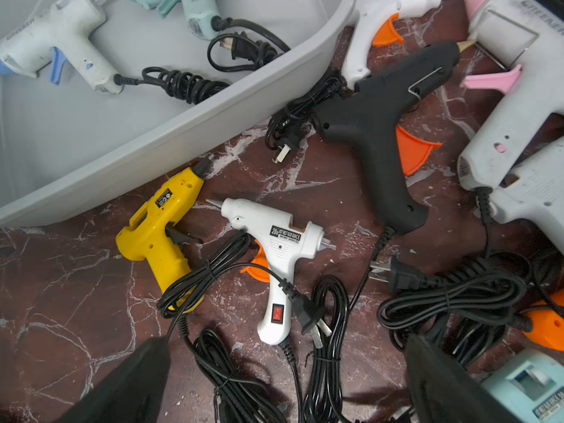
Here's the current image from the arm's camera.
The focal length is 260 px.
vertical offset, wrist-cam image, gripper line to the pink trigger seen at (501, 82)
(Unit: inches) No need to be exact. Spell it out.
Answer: three inches up
